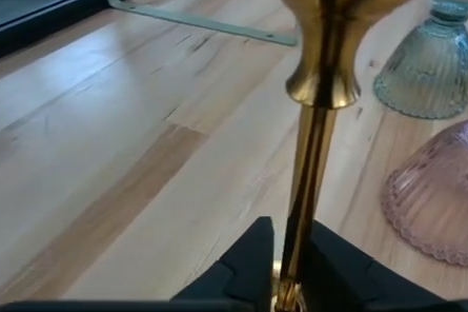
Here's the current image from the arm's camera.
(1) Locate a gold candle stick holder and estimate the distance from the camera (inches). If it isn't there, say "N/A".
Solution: (308, 182), 3.0 inches
